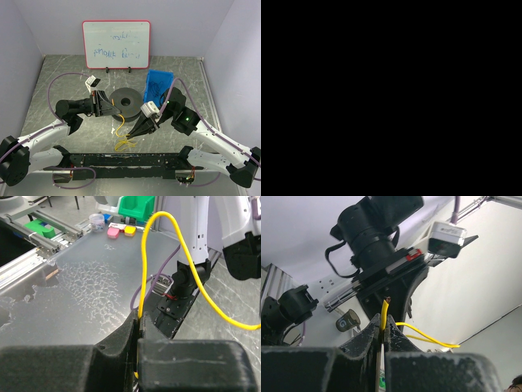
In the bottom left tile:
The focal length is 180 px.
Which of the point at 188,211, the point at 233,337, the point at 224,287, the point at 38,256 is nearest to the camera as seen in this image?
the point at 188,211

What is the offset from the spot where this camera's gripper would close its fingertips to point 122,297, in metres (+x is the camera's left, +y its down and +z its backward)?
(0.034, -0.006, -0.403)

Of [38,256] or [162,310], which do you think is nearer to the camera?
[162,310]

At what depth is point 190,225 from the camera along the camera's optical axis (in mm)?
387

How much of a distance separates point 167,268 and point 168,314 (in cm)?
19.8

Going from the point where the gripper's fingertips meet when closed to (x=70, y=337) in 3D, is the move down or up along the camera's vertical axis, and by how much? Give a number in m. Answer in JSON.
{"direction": "down", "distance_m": 0.093}

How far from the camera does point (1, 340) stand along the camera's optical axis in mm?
472

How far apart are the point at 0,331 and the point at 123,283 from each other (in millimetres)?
351

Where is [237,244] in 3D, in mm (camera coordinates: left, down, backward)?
(-174, -81, -271)

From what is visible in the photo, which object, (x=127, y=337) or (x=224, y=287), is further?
(x=224, y=287)

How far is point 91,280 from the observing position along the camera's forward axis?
59.7 centimetres

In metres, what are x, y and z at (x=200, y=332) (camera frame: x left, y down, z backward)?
(-0.198, 0.109, -0.485)

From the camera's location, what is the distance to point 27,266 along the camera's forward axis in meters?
0.632

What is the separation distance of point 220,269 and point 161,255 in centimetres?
23.4

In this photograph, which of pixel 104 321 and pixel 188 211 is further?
pixel 104 321

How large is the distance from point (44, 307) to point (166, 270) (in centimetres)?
40.6

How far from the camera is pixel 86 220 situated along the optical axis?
32.13 inches

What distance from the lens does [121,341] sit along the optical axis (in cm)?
8.1

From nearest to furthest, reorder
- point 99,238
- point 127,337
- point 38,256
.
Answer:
point 127,337
point 38,256
point 99,238

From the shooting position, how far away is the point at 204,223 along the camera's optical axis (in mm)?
388

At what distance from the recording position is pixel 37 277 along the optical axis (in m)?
0.602

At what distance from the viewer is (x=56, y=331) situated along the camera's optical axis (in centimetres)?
48.7

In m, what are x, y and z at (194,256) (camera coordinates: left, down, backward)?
(-0.155, -0.090, -0.414)

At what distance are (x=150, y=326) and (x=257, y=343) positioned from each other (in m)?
0.515

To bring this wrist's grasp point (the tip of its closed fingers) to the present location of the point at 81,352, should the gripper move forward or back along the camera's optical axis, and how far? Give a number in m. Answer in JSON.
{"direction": "back", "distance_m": 0.115}

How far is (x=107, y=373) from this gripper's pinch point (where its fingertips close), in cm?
10.6

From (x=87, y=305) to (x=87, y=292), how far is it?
51mm
